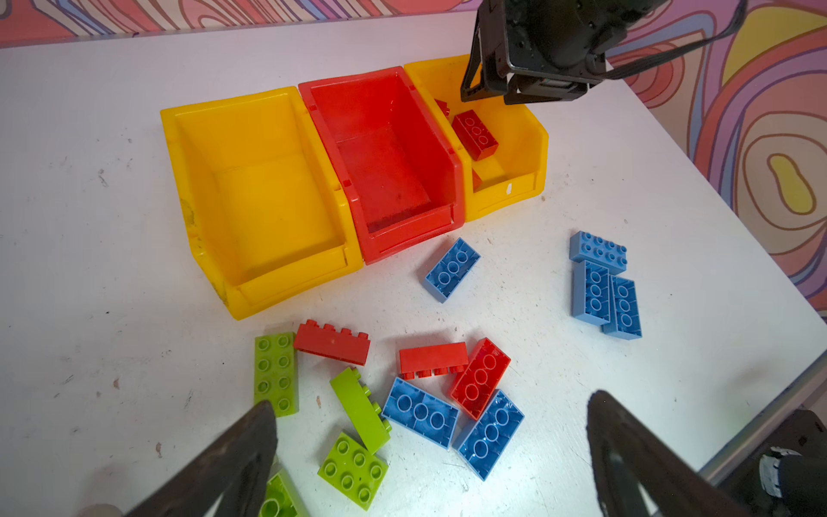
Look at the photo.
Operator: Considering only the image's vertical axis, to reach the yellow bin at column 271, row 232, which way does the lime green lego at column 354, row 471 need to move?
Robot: up
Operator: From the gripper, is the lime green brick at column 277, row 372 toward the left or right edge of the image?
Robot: left
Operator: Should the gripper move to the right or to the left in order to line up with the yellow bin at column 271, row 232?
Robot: left
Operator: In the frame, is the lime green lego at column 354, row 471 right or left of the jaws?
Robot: left
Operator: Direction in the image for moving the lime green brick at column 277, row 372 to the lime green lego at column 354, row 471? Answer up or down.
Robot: down
